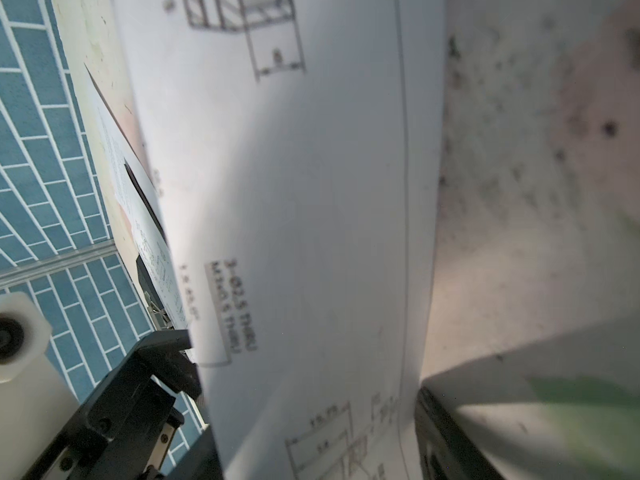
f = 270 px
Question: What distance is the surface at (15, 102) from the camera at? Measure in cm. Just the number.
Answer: 43.2

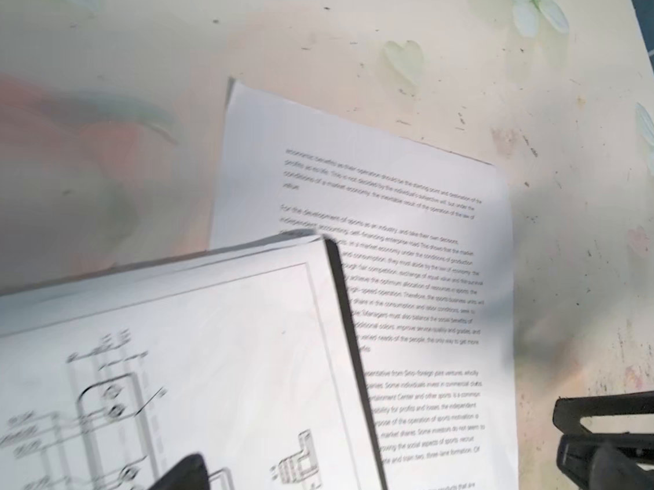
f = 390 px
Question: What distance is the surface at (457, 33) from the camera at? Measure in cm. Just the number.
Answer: 29.9

